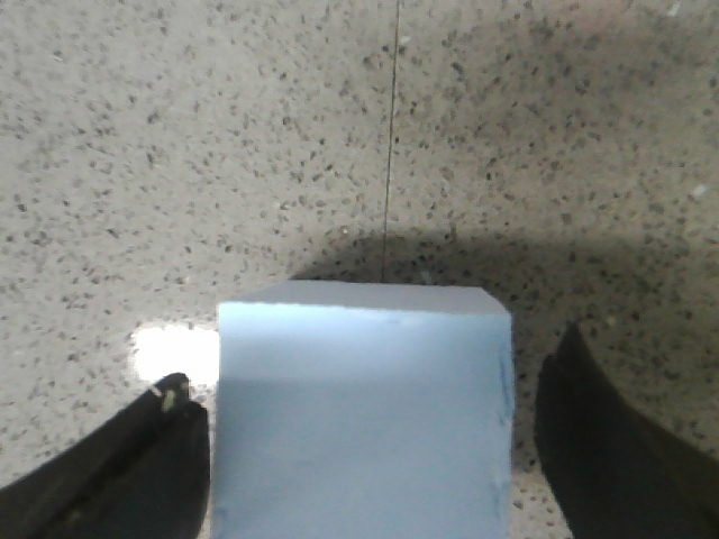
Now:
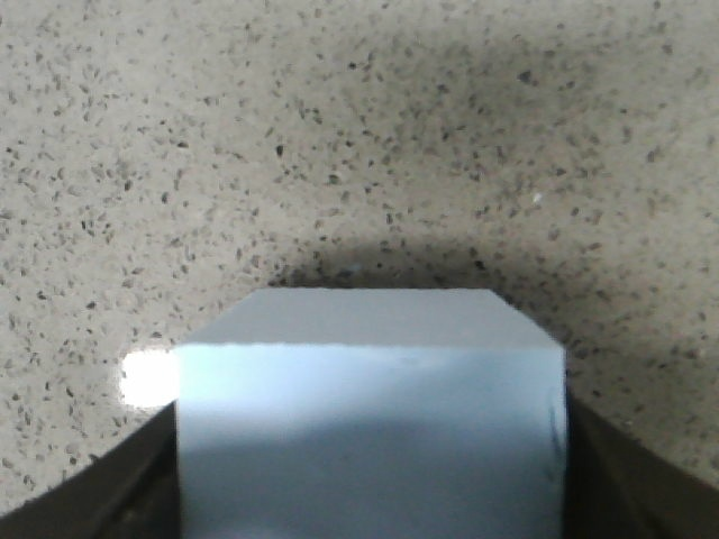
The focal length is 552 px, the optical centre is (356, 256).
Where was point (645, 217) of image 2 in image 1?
[142, 168]
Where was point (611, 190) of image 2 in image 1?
[116, 146]
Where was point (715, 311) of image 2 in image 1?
[195, 245]
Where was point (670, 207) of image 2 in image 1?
[161, 160]
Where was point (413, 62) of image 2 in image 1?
out of view
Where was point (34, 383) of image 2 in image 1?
out of view
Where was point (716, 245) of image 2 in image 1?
[196, 191]
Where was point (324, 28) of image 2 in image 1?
out of view
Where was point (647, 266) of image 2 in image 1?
[144, 208]
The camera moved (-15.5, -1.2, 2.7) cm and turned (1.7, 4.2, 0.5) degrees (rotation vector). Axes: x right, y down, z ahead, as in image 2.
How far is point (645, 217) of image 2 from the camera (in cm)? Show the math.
Match in image 1: (142, 168)
Lens distortion: small
Without the rotation = (142, 168) rotated by (-1.7, -4.2, -0.5) degrees = (94, 184)
Shift in x = 94 - 645 = -551 px
Pixels from centre = 94 - 356 = -262 px
Depth = (focal length · move right - pixels from centre · move ahead) / shift = (552 · (-15.5) - (-262) · 2.7) / (-551) = (-8556 - (-707.4)) / (-551) = -7848.6 / (-551) = 14.2 cm
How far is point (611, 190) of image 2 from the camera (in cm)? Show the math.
Match in image 1: (116, 146)
Lens distortion: small
Without the rotation = (116, 146) rotated by (-1.7, -4.2, -0.5) degrees = (67, 162)
Shift in x = 67 - 611 = -544 px
Pixels from centre = 67 - 356 = -289 px
Depth = (focal length · move right - pixels from centre · move ahead) / shift = (552 · (-15.5) - (-289) · 2.7) / (-544) = (-8556 - (-780.3)) / (-544) = -7775.7 / (-544) = 14.3 cm
